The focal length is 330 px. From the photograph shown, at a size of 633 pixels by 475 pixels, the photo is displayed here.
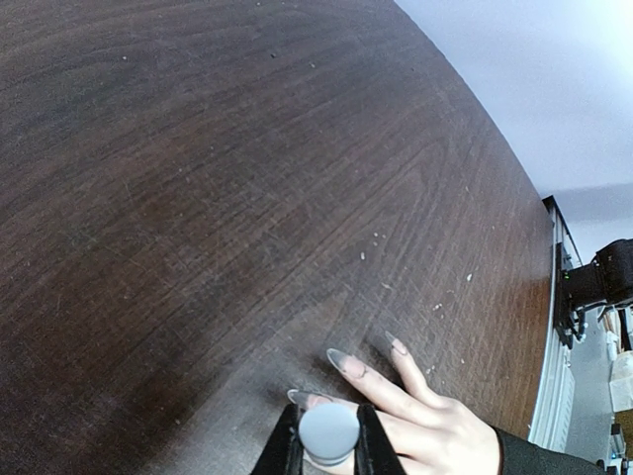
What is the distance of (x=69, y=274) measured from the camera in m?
0.108

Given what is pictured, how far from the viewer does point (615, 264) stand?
0.349 metres

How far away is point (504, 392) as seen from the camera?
259 mm

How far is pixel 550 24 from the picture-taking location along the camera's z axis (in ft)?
1.226

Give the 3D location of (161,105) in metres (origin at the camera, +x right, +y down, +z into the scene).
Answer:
(-0.090, -0.078, 0.156)

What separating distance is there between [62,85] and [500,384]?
388 mm

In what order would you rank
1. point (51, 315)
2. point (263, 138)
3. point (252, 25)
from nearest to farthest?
point (51, 315) → point (263, 138) → point (252, 25)

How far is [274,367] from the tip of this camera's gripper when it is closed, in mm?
62

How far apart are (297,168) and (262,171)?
0.081 feet

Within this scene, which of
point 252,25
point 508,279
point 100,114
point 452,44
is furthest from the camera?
point 452,44

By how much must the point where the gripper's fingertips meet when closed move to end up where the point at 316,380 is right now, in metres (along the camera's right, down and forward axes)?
(-0.006, 0.014, 0.067)

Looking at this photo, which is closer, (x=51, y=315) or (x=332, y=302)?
(x=51, y=315)

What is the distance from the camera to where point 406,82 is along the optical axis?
33.7cm

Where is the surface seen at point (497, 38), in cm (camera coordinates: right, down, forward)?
(28.9, -35.3, 43.3)

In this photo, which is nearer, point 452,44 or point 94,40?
point 94,40

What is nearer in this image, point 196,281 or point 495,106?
point 196,281

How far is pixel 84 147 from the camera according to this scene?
0.125 meters

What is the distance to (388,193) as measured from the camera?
243mm

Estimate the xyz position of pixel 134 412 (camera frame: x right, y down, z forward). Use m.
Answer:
(-0.076, 0.065, 0.107)

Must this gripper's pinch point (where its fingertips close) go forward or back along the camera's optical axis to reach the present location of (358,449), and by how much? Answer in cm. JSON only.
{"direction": "back", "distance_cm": 2.3}

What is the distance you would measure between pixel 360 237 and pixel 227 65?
14.5 centimetres

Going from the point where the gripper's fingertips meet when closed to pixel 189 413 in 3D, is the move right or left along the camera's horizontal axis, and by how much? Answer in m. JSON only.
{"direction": "left", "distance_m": 0.058}

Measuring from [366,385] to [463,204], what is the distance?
0.225 metres

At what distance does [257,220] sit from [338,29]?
253 millimetres

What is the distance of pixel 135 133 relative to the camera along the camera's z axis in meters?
0.143

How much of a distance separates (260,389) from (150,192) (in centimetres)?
10.5

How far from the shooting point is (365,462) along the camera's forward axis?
63 millimetres
